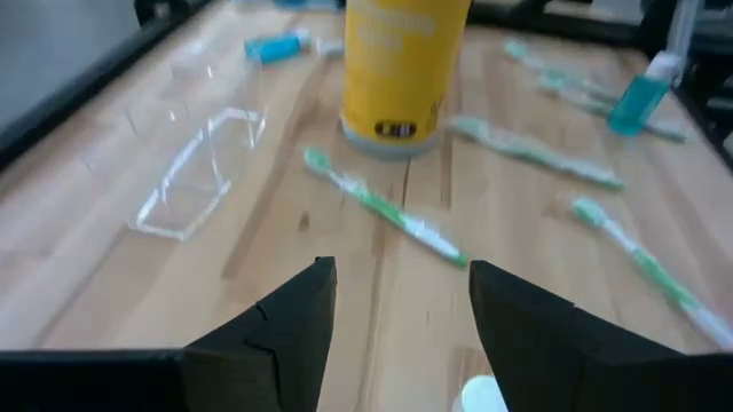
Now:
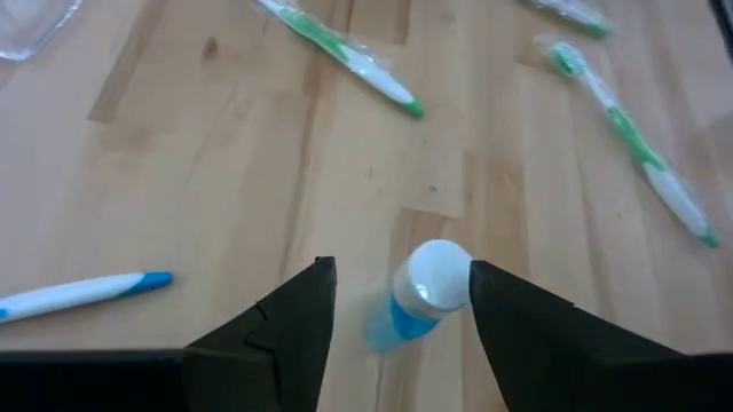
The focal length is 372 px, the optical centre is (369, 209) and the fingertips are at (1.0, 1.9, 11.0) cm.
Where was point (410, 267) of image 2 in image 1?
[462, 399]
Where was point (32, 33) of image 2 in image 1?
[190, 219]
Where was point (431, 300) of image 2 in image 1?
out of view
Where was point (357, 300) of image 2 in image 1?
out of view
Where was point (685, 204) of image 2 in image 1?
[727, 339]
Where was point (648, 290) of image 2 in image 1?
out of view
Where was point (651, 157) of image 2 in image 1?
[680, 293]
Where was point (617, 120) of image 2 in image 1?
[641, 260]
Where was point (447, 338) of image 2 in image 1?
out of view
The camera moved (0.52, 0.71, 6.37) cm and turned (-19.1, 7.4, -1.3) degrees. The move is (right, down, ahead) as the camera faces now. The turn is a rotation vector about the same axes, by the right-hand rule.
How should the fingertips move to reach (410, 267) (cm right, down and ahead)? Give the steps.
In image 1: (462, 399)
Lens distortion: small
Without the rotation = (462, 399) rotated by (19.1, -7.4, 1.3) degrees = (403, 260)
Shift in x = 403 − 410 = -7 px, too small to triangulate
Depth ≈ 12.8 cm
Right of the camera = (x − centre x) × depth ÷ focal length = (410 − 369) × 12.8 ÷ 372 = 1.4 cm
Down from the camera = (y − centre y) × depth ÷ focal length = (267 − 209) × 12.8 ÷ 372 = 2.0 cm
From the fingertips = (right, down, depth) − fingertips = (1.4, 2.0, 12.8) − (1.0, 1.9, 11.0) = (0.4, 0.1, 1.8) cm
Would closing now pinch that exact spot? no
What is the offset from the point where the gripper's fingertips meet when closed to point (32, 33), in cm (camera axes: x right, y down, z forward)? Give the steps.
In image 1: (190, 219)
Lens distortion: small
Without the rotation = (190, 219) rotated by (19.1, -7.4, 1.3) degrees = (116, 81)
Shift in x = 116 − 32 = 84 px
Pixels from centre = 116 − 369 = -253 px
Depth = (focal length × move right − pixels from centre × move ahead) ÷ shift = (372 × 0.52 − (-253) × 6.37) ÷ 84 = (193.44 − (-1611.61)) ÷ 84 = 1805.05 ÷ 84 = 21.5 cm
Right of the camera ≈ -19.7 cm
Down from the camera ≈ -10.2 cm
From the fingertips = (right, down, depth) − fingertips = (-19.7, -10.2, 21.5) − (1.0, 1.9, 11.0) = (-20.7, -12.1, 10.5) cm
Would closing now pinch that exact spot? no
